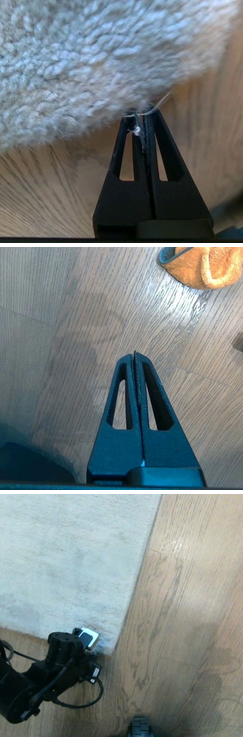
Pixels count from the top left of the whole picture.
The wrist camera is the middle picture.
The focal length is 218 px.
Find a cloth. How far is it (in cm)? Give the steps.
Location: (202, 265)
Endpoints: (164, 268), (242, 268)
Size in the image = 242 - 164 = 78 px
Physical size ≈ 11.8 cm
Distance from the camera = focal length × physical size / size in the image = 218 × 11.8 / 78 = 33.0 cm
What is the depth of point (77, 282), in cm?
38.7
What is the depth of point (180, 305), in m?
0.393
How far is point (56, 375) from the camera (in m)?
0.454
